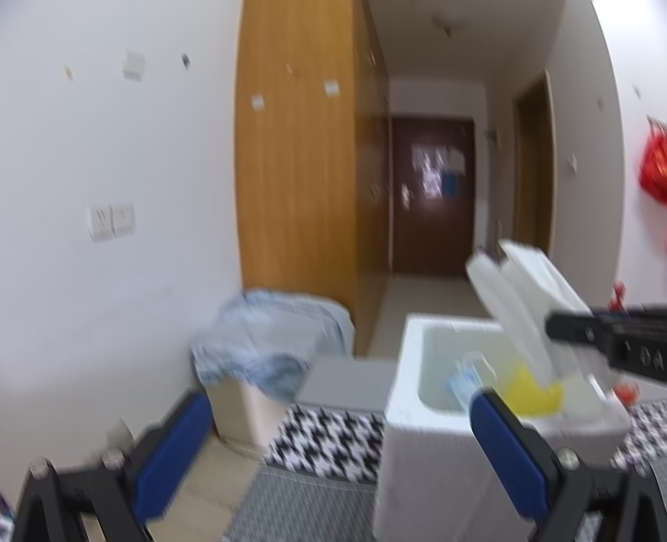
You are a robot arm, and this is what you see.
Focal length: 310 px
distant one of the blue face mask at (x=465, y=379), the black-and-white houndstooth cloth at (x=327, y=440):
The black-and-white houndstooth cloth
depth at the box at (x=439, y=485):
6 inches
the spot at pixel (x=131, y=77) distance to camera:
28 inches
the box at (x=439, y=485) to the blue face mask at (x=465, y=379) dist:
5 inches
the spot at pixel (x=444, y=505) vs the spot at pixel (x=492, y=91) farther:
The spot at pixel (x=492, y=91)
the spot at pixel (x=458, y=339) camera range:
12 inches
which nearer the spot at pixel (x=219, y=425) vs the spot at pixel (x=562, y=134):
The spot at pixel (x=219, y=425)
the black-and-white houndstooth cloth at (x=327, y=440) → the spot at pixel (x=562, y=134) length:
85 inches
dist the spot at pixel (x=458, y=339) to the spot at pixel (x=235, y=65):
63 inches
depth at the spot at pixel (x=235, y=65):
50 inches
